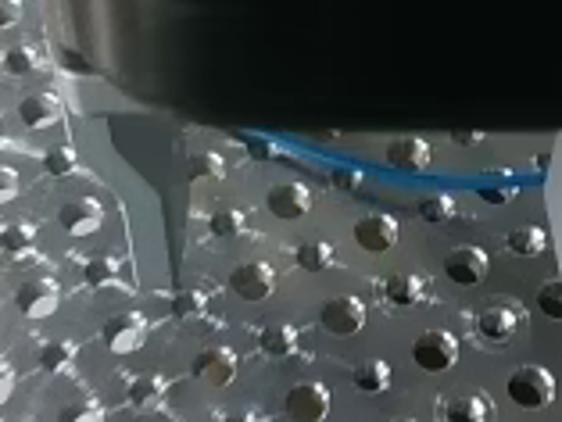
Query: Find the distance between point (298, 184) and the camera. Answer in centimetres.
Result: 23.4 centimetres.
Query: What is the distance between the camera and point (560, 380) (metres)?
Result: 0.215 metres.
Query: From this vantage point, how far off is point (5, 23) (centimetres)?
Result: 25.5 centimetres.
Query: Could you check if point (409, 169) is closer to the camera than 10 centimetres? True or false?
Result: False.
